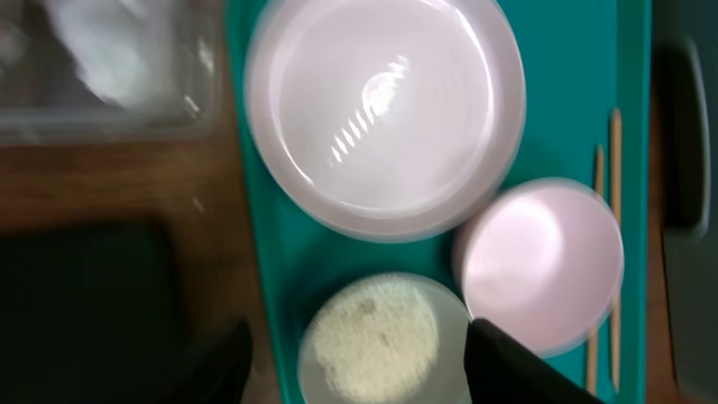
the spot at x=74, y=250 depth value: 23.7 centimetres
the spot at x=113, y=109 depth value: 22.3 centimetres
depth of the spot at x=312, y=249: 26.4 centimetres
the spot at x=553, y=175 ↔ the spot at x=113, y=109 distance: 31.5 centimetres
